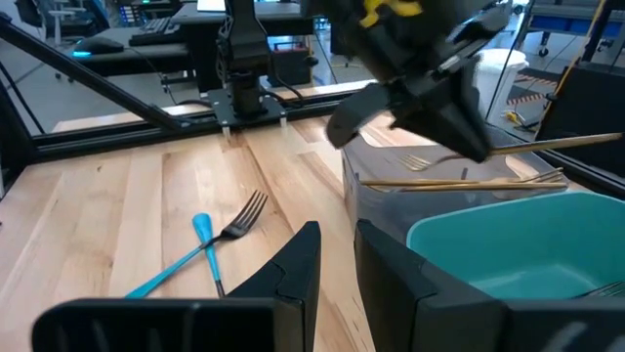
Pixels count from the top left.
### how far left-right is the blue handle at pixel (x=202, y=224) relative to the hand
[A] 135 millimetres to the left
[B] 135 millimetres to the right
A

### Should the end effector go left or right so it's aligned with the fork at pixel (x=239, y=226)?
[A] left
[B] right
A

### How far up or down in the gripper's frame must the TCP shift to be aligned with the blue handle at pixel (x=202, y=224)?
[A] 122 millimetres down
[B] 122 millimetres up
A

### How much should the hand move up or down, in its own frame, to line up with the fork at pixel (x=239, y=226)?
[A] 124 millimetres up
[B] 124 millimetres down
B

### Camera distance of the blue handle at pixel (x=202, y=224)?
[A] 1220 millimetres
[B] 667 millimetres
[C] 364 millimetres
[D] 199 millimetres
C

